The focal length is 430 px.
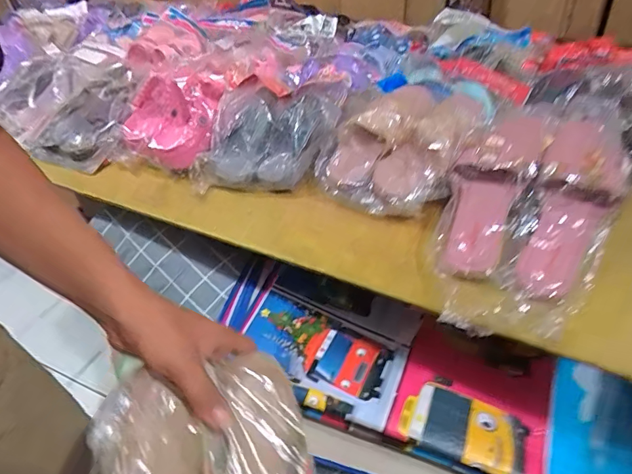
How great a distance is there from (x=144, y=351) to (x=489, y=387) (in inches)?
19.50

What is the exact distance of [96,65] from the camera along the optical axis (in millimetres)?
923

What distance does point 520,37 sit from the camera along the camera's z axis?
716 mm

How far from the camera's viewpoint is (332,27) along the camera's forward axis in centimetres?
88.9

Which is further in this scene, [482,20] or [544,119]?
[482,20]

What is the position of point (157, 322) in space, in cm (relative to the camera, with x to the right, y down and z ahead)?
(-12.2, 6.6, 33.9)

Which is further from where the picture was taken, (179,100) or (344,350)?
(179,100)

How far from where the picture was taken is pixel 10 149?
0.352 m

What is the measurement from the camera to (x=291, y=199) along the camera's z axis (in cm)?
65.8

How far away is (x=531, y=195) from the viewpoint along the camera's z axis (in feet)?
1.663

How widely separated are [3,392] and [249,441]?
35.5cm

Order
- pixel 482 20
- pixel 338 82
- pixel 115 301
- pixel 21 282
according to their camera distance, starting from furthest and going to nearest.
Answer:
pixel 21 282, pixel 482 20, pixel 338 82, pixel 115 301

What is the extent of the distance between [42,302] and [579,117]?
4.110 ft

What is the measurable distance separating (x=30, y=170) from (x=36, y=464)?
1.265ft

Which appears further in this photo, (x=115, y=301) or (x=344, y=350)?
(x=344, y=350)

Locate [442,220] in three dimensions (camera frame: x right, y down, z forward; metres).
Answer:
(0.175, -0.023, 0.576)

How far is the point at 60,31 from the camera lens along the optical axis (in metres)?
1.079

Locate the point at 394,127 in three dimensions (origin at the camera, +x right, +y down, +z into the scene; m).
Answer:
(0.110, -0.154, 0.594)

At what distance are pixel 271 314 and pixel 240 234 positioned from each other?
0.142 metres

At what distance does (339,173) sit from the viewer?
62.3 centimetres

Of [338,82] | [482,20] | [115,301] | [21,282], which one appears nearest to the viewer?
[115,301]

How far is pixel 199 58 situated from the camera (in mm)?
853

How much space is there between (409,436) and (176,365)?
35.7 centimetres
